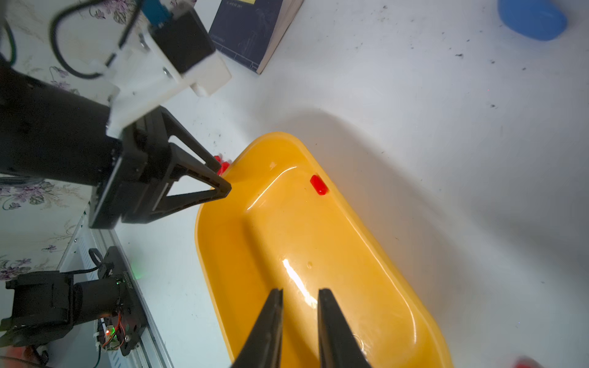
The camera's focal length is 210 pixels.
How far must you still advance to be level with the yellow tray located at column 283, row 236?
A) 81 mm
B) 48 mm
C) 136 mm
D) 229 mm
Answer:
C
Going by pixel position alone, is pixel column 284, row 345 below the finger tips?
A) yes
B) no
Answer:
A
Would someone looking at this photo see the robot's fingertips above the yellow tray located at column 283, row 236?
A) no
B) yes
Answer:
A
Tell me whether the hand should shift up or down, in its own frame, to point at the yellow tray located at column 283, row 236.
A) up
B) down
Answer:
B
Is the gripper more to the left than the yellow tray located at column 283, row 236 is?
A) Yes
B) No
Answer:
B
